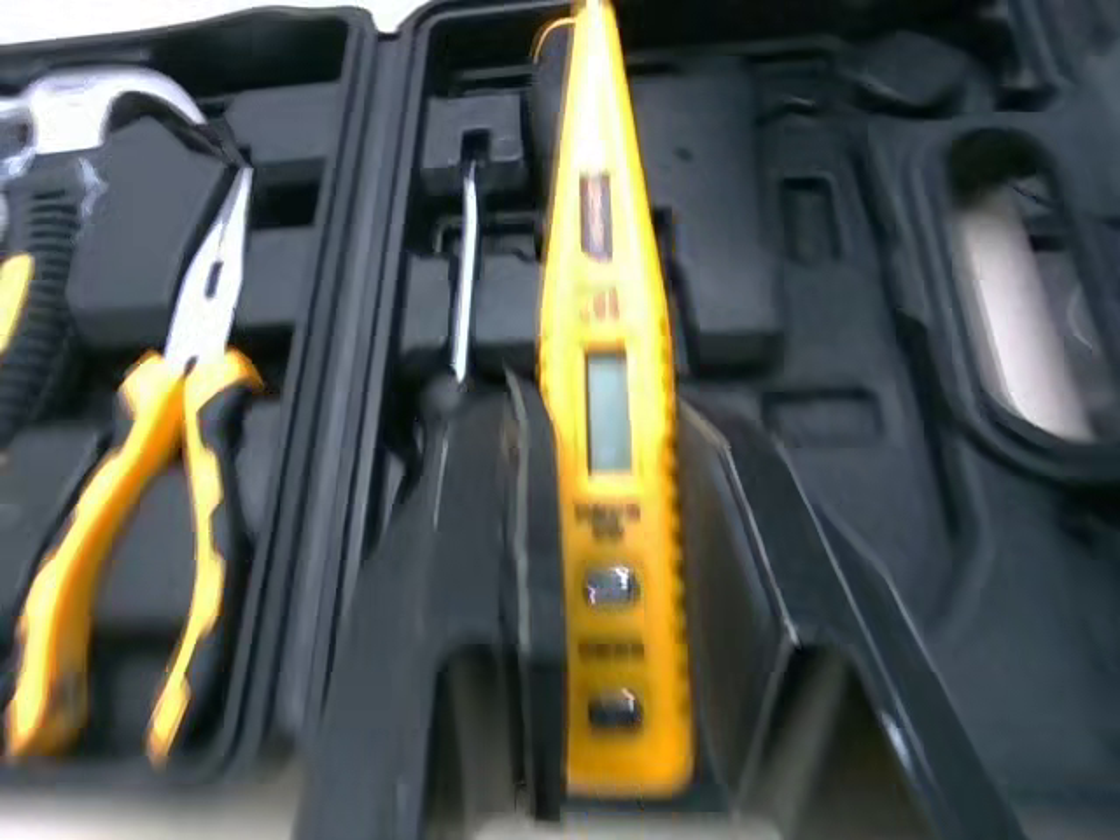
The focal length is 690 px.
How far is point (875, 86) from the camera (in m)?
0.197
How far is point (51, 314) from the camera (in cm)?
20.0
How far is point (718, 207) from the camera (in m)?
0.182
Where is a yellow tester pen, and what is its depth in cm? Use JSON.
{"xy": [604, 359], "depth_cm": 9.2}
